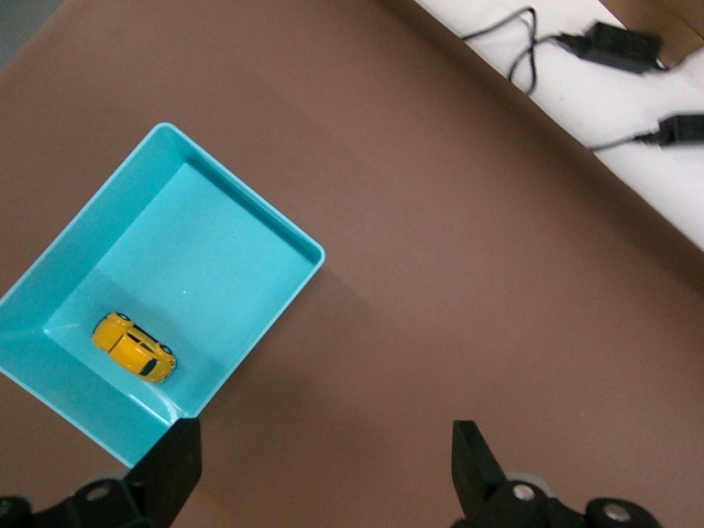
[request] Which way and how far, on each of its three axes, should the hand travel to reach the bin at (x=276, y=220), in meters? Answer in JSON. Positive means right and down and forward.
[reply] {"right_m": -0.087, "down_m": -0.089, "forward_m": 0.369}
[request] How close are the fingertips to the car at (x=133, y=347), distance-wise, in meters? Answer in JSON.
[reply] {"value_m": 0.433}
